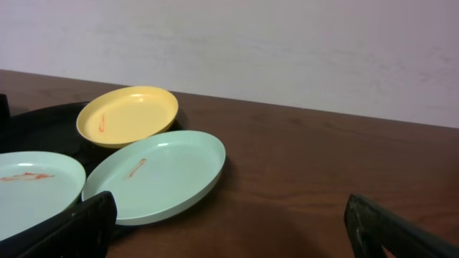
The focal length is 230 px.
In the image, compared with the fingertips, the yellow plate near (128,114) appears higher.
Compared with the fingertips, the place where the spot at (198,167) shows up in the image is higher.
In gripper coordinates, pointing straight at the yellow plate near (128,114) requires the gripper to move down.
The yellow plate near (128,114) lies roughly 0.41 meters from the fingertips.
